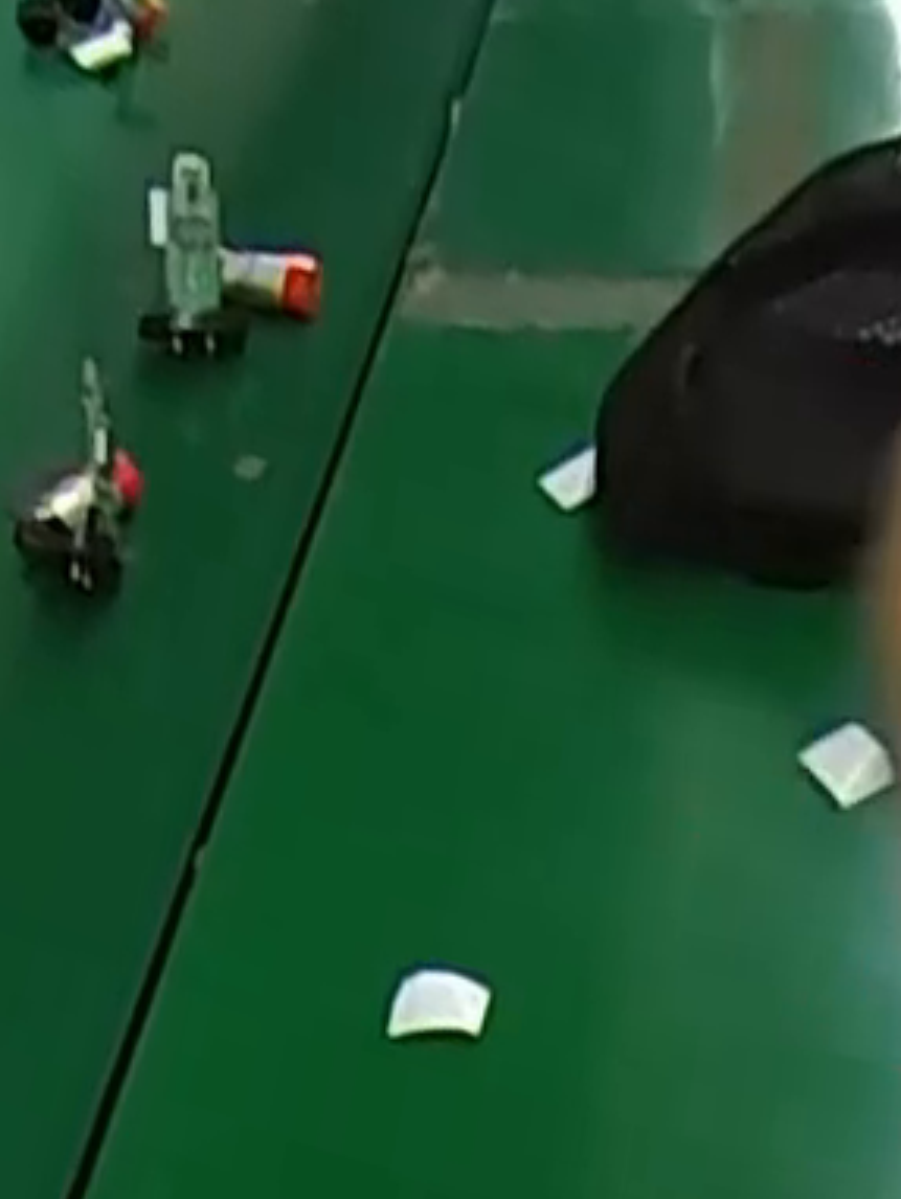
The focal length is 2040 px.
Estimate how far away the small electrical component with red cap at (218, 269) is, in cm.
61.2
